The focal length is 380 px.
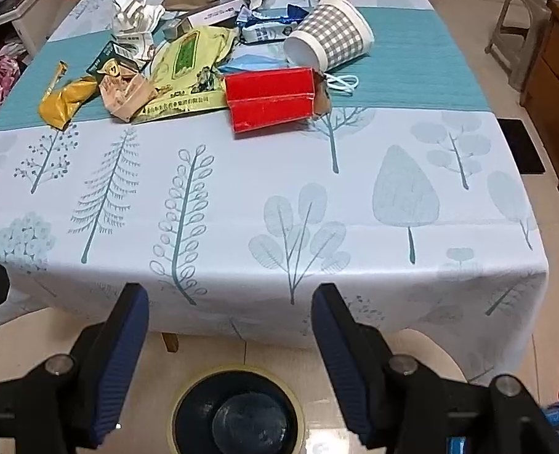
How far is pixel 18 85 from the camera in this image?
455mm

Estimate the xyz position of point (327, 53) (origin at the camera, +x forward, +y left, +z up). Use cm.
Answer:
(35.4, -5.3, 17.4)

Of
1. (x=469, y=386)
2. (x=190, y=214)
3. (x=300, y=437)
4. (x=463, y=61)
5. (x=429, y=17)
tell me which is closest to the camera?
(x=469, y=386)

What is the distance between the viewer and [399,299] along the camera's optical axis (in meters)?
0.296

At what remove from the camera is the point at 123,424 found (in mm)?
788

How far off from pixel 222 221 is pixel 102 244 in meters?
0.107

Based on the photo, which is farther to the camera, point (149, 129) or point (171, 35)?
point (171, 35)

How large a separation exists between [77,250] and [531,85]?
159.3 centimetres

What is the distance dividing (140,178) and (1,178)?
195 mm

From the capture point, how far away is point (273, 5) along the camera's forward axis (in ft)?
1.598

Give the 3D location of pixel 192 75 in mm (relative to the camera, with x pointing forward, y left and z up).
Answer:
(367, 90, 159)

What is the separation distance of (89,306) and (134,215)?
0.456 feet

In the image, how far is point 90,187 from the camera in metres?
0.334

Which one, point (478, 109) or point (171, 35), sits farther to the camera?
point (171, 35)

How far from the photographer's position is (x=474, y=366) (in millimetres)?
386

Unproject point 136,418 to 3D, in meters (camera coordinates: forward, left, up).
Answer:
(0.797, 0.333, -0.481)

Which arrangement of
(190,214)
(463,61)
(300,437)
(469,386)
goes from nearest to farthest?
(469,386) < (190,214) < (463,61) < (300,437)

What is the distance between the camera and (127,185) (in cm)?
33.1

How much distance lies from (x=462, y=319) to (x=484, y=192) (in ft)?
0.473

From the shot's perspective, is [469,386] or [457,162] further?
[457,162]

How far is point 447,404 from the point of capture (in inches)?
2.77

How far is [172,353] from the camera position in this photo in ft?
2.903

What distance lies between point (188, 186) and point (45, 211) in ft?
0.503
